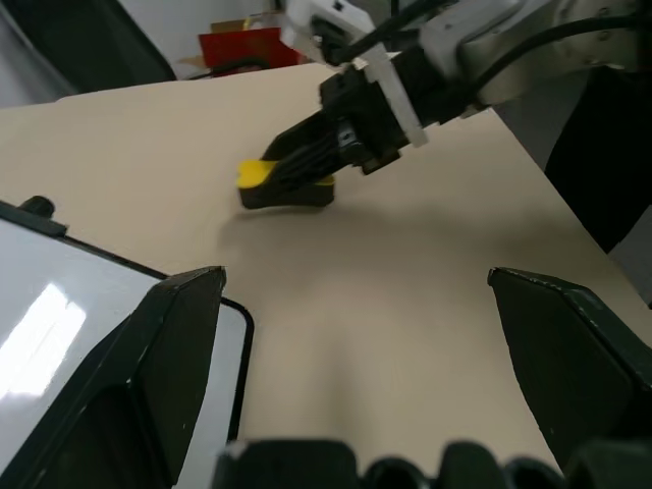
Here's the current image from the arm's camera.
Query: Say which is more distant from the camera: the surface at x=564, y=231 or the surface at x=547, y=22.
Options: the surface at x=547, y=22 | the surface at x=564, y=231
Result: the surface at x=564, y=231
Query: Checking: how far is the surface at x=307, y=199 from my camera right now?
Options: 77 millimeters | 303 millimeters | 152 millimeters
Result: 303 millimeters
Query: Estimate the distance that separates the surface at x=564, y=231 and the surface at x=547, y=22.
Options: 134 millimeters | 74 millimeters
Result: 134 millimeters
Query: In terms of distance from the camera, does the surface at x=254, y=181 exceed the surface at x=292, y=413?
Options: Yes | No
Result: Yes
